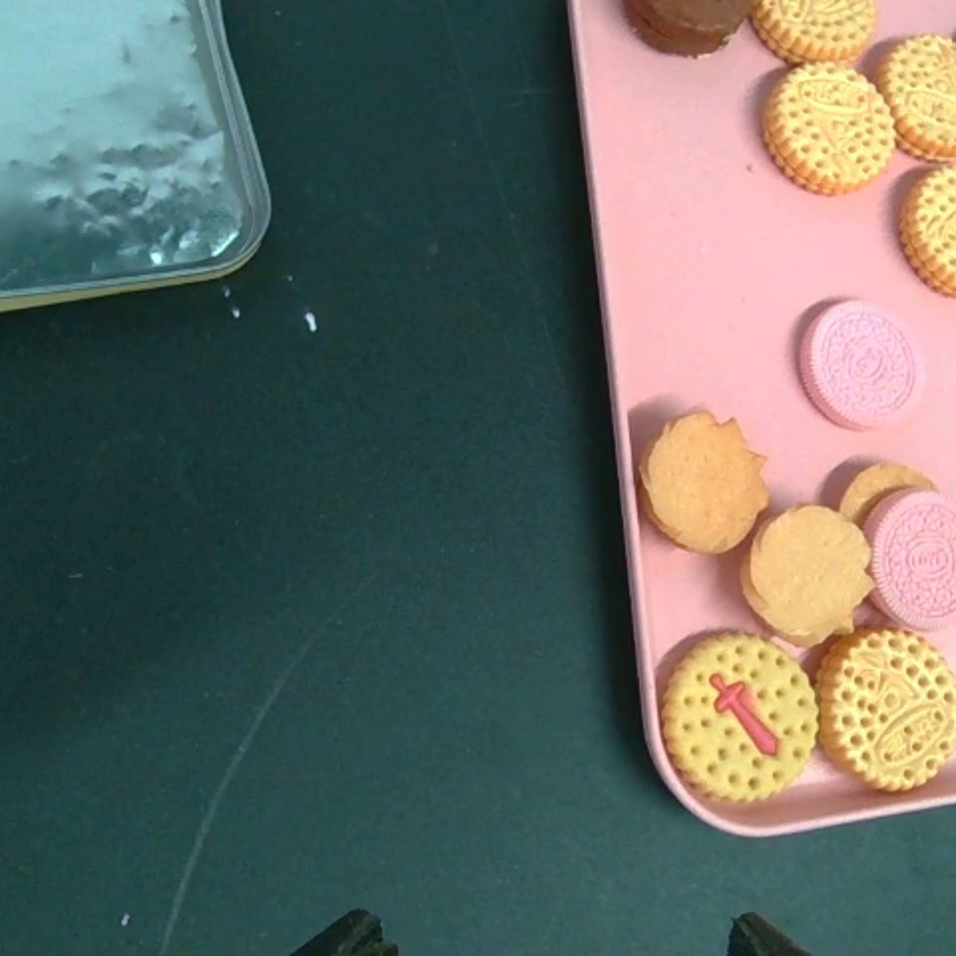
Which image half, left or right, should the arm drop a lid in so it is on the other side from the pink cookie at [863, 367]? left
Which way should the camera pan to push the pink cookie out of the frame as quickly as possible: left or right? left
